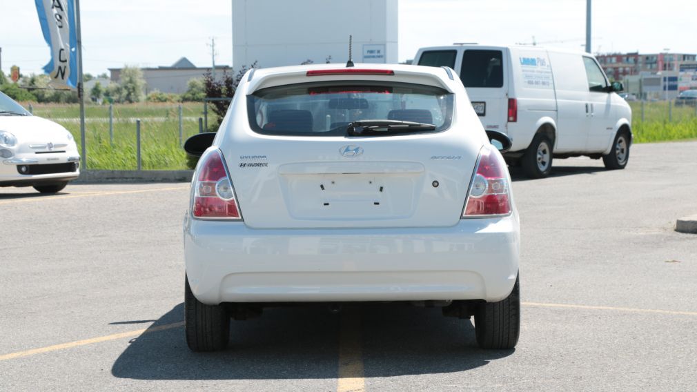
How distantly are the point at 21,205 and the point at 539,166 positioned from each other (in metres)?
8.36

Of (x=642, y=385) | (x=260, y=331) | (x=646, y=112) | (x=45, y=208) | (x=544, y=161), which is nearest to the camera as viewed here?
(x=642, y=385)

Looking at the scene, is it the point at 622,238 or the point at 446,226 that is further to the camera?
the point at 622,238

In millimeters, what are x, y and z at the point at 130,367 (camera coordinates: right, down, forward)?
(-1116, 879, 5105)

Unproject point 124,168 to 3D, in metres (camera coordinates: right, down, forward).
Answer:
(-4.51, -0.55, 20.05)

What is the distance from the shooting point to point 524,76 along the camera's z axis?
16328mm

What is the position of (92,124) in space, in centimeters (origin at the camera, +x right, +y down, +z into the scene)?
(-622, -174, 2422)

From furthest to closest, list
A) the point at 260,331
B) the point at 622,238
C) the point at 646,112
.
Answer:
the point at 646,112 > the point at 622,238 > the point at 260,331

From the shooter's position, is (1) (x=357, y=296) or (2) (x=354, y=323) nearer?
(1) (x=357, y=296)

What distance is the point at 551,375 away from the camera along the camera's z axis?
15.9 ft

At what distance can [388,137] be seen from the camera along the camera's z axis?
509 cm

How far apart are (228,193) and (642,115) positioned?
97.6ft

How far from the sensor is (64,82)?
19.0m

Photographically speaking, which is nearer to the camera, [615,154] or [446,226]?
[446,226]

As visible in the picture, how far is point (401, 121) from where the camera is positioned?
5219mm

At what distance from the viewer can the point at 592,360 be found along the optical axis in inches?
203

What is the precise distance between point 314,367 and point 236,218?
860mm

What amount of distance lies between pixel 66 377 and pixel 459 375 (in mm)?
1938

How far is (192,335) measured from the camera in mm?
5293

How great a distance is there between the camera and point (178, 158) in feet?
66.1

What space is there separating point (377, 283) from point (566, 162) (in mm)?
17011

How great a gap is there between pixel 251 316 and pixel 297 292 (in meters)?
0.55

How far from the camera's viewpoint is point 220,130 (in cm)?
538
